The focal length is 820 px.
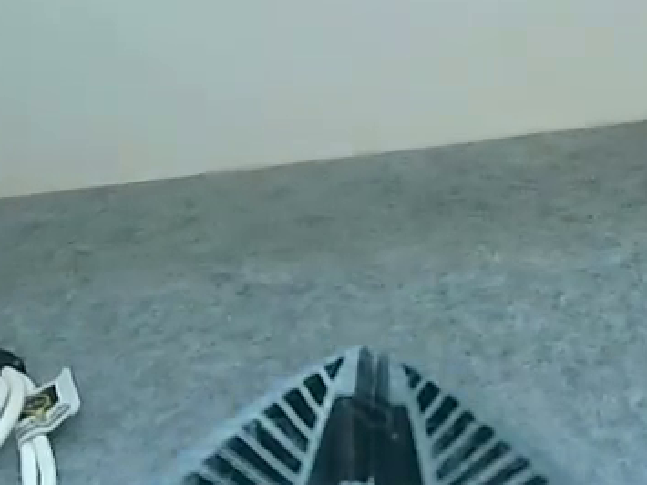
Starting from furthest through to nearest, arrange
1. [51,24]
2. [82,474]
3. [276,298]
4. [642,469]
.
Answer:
[51,24] > [276,298] > [82,474] > [642,469]

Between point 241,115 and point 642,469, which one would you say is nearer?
point 642,469

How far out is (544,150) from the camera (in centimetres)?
45.9

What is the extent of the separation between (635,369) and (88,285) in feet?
0.91

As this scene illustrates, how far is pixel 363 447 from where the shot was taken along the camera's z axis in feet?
0.41

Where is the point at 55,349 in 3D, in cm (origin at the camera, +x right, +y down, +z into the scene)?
(-12.1, 4.8, 39.8)

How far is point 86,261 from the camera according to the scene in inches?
18.33

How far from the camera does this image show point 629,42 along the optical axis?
1.389 feet

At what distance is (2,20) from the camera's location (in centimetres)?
48.0

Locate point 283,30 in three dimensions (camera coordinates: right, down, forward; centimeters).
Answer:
(-2.2, -11.7, 45.6)

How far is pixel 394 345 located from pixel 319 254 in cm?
9.1

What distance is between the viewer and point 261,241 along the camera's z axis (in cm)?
44.7

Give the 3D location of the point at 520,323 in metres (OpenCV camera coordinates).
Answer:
(0.083, 0.034, 0.340)

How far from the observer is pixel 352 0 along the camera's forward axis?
44.2cm

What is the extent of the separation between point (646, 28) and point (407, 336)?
216 mm

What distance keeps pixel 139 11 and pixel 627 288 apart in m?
0.30

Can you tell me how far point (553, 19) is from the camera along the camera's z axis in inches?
16.74

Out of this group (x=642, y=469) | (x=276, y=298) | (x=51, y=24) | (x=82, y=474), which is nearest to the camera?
(x=642, y=469)

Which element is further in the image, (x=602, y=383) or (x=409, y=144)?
(x=409, y=144)

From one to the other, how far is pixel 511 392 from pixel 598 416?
0.04m

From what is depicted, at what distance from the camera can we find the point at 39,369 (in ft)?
1.27

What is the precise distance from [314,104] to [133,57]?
104 mm

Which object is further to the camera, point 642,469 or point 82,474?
point 82,474
